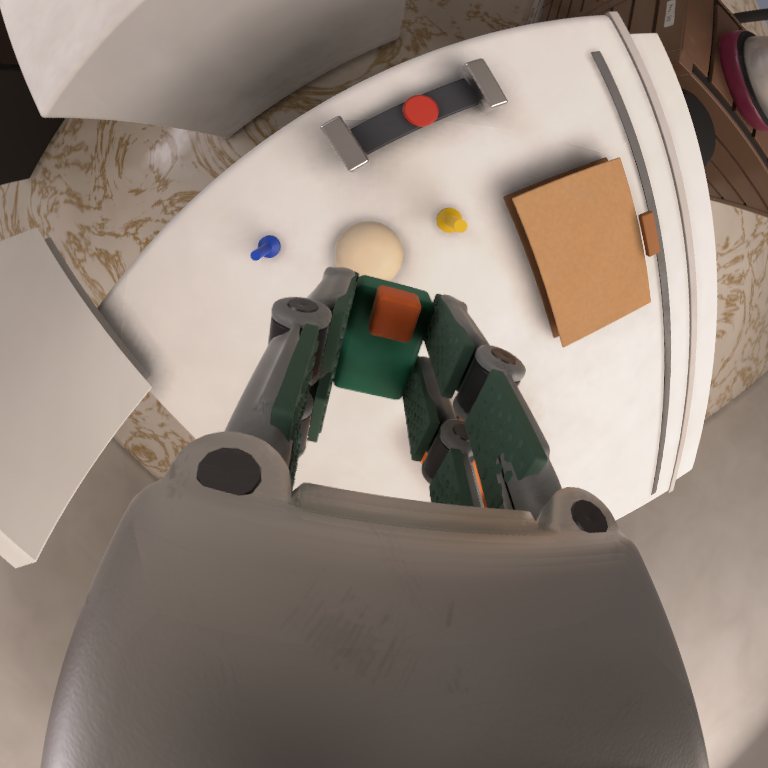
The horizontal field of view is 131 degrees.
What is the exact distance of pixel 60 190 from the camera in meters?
0.840

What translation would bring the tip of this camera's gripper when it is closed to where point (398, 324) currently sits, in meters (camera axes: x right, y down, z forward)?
(0.006, -0.010, -0.011)

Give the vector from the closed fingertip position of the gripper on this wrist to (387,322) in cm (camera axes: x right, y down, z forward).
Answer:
(0.2, -1.1, -1.1)

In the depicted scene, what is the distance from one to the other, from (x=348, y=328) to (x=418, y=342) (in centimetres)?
2.9

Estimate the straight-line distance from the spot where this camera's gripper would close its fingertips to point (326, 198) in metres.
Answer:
0.241

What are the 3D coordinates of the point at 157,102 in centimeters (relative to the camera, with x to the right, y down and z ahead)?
(-48.0, -59.6, 41.7)

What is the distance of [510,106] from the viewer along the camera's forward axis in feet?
0.770

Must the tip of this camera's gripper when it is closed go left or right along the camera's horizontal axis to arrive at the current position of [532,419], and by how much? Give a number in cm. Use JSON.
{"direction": "right", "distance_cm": 3.4}

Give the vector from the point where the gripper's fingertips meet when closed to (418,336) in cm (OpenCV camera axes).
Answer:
(1.4, -0.8, 0.4)

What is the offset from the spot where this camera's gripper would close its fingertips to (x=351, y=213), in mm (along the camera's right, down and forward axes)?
(-31, -156, 171)

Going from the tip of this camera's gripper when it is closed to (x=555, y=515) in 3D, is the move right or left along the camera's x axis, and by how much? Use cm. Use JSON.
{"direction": "right", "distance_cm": 2.8}

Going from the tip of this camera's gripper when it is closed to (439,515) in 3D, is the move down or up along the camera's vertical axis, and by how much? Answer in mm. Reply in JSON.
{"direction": "down", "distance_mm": 30}

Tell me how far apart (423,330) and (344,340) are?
0.032 metres

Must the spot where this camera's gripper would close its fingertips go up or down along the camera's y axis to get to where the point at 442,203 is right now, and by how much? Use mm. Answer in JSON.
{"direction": "up", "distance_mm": 167}

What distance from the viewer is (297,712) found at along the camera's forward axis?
0.017 metres

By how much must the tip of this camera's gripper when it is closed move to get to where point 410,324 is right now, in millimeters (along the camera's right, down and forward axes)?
(10, -10, -11)

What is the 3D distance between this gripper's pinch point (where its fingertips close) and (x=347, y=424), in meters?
0.327

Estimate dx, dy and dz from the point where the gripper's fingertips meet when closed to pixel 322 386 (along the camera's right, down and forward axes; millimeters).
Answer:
(-20, 11, -18)

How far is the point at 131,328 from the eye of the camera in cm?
35.4

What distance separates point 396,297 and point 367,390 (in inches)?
1.88
